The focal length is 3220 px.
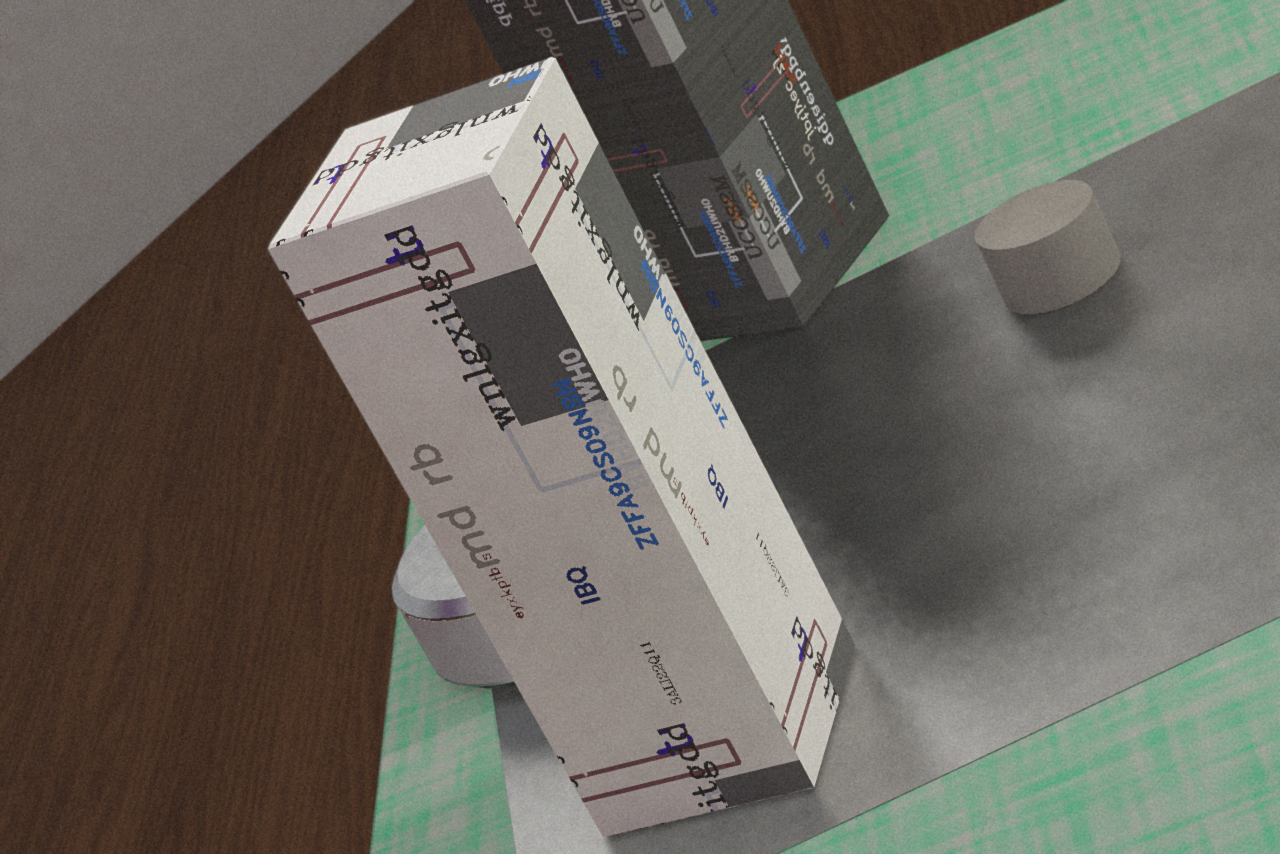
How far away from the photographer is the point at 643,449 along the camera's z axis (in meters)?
0.832

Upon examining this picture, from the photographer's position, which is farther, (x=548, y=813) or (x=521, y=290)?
(x=548, y=813)

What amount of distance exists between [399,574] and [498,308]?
224 millimetres

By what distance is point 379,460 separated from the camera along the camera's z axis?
10.417ft

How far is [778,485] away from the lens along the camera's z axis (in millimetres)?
1035

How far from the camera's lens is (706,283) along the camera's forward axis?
1.137 metres

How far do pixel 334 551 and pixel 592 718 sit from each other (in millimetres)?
2180

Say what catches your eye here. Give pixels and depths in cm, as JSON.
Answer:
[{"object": "cap", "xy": [1048, 247], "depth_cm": 104.2}]

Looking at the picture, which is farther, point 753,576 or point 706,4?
point 706,4

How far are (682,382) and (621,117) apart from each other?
262 mm

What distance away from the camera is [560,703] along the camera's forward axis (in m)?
0.878

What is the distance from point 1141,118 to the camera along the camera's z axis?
115.1 centimetres

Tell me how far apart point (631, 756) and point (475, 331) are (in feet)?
0.448

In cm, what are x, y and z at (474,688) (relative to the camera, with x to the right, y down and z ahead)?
(-5.2, 8.2, 101.2)

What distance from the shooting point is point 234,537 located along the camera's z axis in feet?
10.414

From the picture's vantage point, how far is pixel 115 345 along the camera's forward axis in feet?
12.511

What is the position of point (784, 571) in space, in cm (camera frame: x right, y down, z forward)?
(4.0, 4.0, 89.5)

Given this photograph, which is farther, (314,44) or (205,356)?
(314,44)
